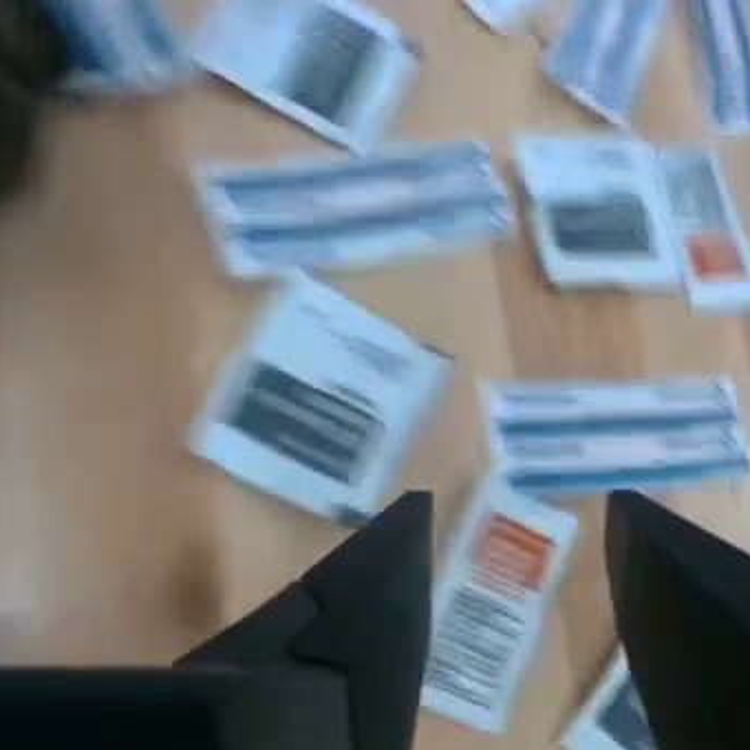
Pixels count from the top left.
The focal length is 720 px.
Operator: The thin white packet at <515, 537> would linger in the frame longest under a pan in which direction, right or left?
Robot: right
Operator: Sweeping across the image from its left edge, which of the thin white packet at <515, 537> or the small packet at <329, 387> would the gripper draw level with first?
Robot: the small packet
Operator: Turning the photo 90 degrees so its right edge becomes the bottom, would the small packet at <329, 387> be below or above the gripper?
Robot: above
